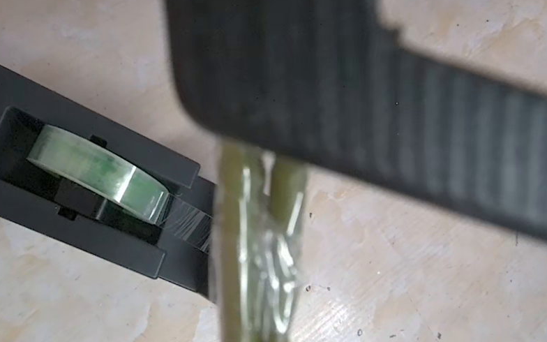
How far off is the point at column 497, row 333 from whoever took this picture? A rough figure will do. Say it as you would aloud. -> thirty centimetres
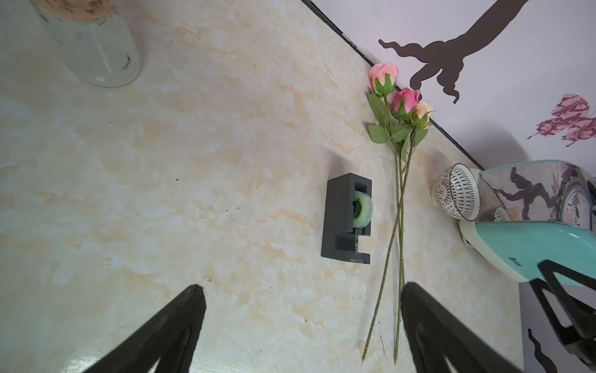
How far off is the point at column 357, row 122 from whoever took this picture? A rough figure will do. Say it as you would aloud. -> forty-one centimetres
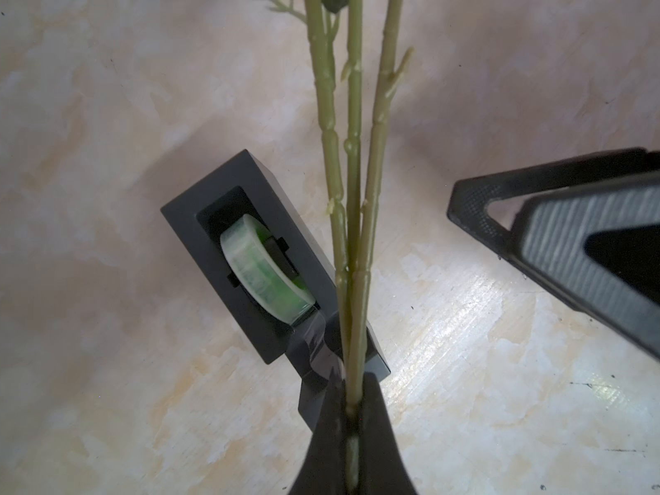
How far off is the point at column 174, row 347 from whoever took this picture? A rough figure will do. Say it as you would aloud. -> eighteen centimetres
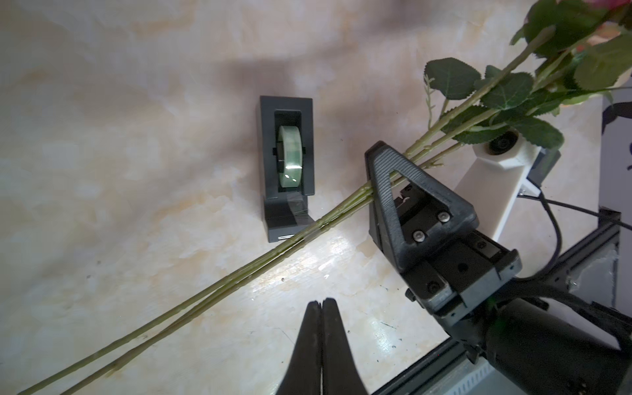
How far off is the point at column 193, row 325 from whoever took this picture? A rough figure will do. Say it as you would aloud. -> twenty-three centimetres
